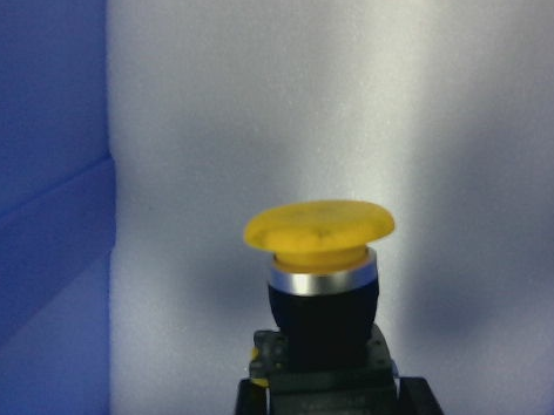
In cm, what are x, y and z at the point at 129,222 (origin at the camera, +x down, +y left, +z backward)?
(0.5, 5.3, -19.9)

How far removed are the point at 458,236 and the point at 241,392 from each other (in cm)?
9.6

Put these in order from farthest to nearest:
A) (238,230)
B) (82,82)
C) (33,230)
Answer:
(238,230) > (82,82) > (33,230)

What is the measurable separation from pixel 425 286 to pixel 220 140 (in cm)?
9.2

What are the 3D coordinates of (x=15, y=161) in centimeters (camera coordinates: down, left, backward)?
(-1.1, 6.4, -13.5)

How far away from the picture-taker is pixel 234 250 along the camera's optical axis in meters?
0.20

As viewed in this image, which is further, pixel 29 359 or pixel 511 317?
pixel 511 317

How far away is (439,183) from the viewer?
18.9 centimetres

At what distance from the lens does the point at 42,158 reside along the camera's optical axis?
148 mm

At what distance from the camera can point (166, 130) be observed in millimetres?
190

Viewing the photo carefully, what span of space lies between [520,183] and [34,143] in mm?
153

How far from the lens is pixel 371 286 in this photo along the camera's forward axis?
0.15 meters

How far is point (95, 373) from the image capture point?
0.20m

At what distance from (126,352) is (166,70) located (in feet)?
0.36

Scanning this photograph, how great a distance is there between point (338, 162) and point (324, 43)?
40mm

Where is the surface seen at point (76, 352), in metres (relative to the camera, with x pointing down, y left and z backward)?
(0.048, 0.066, -0.182)

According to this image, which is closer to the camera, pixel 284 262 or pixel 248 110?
pixel 284 262

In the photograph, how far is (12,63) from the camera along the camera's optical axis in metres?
0.13

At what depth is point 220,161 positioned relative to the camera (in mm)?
192

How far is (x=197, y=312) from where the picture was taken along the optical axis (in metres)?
0.21

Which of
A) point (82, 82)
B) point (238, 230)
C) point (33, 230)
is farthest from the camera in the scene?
point (238, 230)

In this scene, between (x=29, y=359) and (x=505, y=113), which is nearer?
(x=29, y=359)

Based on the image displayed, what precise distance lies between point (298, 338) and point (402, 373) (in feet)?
0.27
